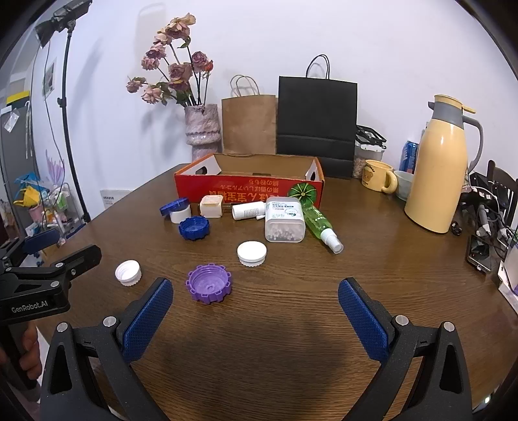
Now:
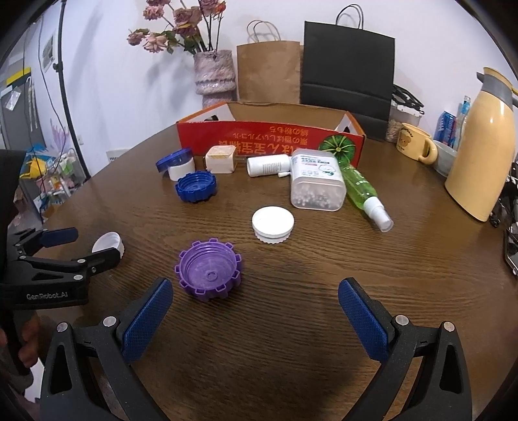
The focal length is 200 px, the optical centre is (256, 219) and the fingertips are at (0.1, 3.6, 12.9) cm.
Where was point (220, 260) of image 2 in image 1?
[216, 278]
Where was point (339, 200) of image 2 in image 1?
[301, 234]
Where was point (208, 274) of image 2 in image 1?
[208, 288]
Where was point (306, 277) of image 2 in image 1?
[277, 287]
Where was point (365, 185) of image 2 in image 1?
[322, 220]
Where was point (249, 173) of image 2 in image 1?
[234, 217]
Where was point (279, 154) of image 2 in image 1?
[257, 201]
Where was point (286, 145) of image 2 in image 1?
[262, 194]
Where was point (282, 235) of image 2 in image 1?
[259, 260]
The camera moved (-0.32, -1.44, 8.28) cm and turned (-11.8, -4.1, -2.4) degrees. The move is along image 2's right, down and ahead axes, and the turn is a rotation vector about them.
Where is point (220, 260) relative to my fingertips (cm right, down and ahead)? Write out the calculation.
In image 1: (216, 278)
Lens distortion: too large to triangulate
Estimated depth ≈ 16.3 cm
Right of the camera = (x − centre x) × depth ÷ focal length = (220 − 256) × 16.3 ÷ 200 = -2.9 cm
Down from the camera = (y − centre y) × depth ÷ focal length = (260 − 219) × 16.3 ÷ 200 = 3.3 cm
Offset = (right, down, depth) − fingertips = (-2.9, 3.3, 16.3) − (0.1, 3.6, 12.9) = (-3.0, -0.3, 3.4) cm
If I closed now, would that point be between the fingertips? no
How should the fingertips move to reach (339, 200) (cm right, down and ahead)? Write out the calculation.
In image 1: (301, 234)
Lens distortion: too large to triangulate
Estimated depth ≈ 21.1 cm
Right of the camera ≈ 9.5 cm
Down from the camera ≈ -2.1 cm
Offset = (right, down, depth) − fingertips = (9.5, -2.1, 21.1) − (0.1, 3.6, 12.9) = (9.4, -5.7, 8.2) cm
If I closed now, would that point be between the fingertips? no
